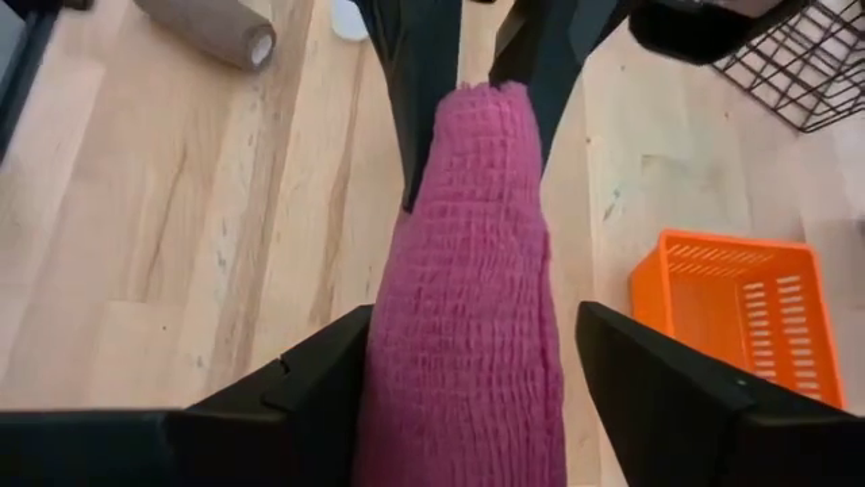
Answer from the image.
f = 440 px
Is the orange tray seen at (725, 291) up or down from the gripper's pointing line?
down
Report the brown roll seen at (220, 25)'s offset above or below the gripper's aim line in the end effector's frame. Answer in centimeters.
up 9.6 cm
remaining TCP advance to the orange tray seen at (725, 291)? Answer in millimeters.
203 mm
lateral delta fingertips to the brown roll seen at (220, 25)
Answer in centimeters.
left 16.2 cm
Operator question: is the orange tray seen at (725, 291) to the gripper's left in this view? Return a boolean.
false
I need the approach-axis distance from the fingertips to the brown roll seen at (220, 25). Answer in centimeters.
24.7 cm
